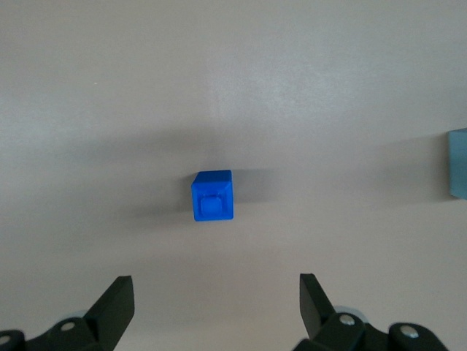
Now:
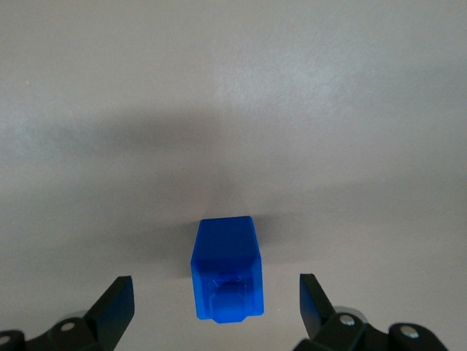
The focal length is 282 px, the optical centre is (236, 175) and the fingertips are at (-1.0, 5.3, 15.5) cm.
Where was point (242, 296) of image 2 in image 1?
[219, 201]
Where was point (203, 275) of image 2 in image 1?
[198, 190]
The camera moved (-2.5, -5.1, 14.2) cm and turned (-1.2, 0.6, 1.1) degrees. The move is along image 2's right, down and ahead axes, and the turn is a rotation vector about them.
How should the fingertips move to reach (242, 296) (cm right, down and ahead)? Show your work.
Match in image 1: (219, 201)
Lens distortion: small
With the camera's turn undone = (219, 201) rotated by (1.2, -0.6, -1.1) degrees = (217, 195)
Disparity in y = 195 - 296 = -101 px
Pixels from centre = 195 - 175 = 20 px
Depth = (focal length · move down - pixels from centre · move ahead) / disparity = (282 · (-5.1) - 20 · 14.2) / (-101) = (-1438.2 - 284) / (-101) = -1722.2 / (-101) = 17.1 cm
Right of the camera = (x - centre x) · depth / focal length = (242 - 236) · 17.1 / 282 = 0.4 cm
Down from the camera = (y - centre y) · depth / focal length = (296 - 175) · 17.1 / 282 = 7.3 cm
Offset = (right, down, depth) - fingertips = (0.4, 7.3, 17.1) - (-1.0, 5.3, 15.5) = (1.4, 2.0, 1.6) cm
Between the fingers? no
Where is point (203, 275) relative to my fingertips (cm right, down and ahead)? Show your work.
Match in image 1: (198, 190)
Lens distortion: small
With the camera's turn undone = (198, 190) rotated by (1.2, -0.6, -1.1) degrees = (195, 185)
Disparity in y = 185 - 275 = -90 px
Pixels from centre = 185 - 175 = 10 px
Depth = (focal length · move down - pixels from centre · move ahead) / disparity = (282 · (-5.1) - 10 · 14.2) / (-90) = (-1438.2 - 142) / (-90) = -1580.2 / (-90) = 17.6 cm
Right of the camera = (x - centre x) · depth / focal length = (203 - 236) · 17.6 / 282 = -2.1 cm
Down from the camera = (y - centre y) · depth / focal length = (275 - 175) · 17.6 / 282 = 6.2 cm
Offset = (right, down, depth) - fingertips = (-2.1, 6.2, 17.6) - (-1.0, 5.3, 15.5) = (-1.1, 0.9, 2.1) cm
Between the fingers? no
